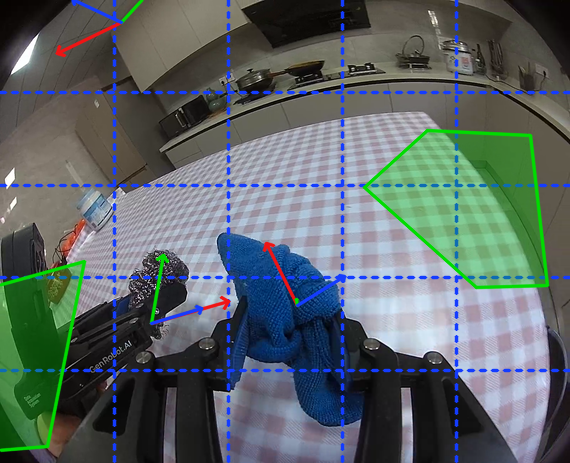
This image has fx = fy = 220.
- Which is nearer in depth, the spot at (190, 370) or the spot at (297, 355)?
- the spot at (190, 370)
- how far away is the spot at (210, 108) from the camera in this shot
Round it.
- 184 cm
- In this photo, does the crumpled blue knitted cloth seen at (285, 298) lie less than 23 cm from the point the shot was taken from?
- yes
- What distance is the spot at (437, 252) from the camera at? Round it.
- 17 cm
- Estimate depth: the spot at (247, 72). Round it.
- 160 cm
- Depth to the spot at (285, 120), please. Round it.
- 146 cm
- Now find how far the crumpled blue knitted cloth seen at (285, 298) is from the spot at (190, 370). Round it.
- 5 cm
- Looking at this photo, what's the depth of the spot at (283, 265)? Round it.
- 11 cm
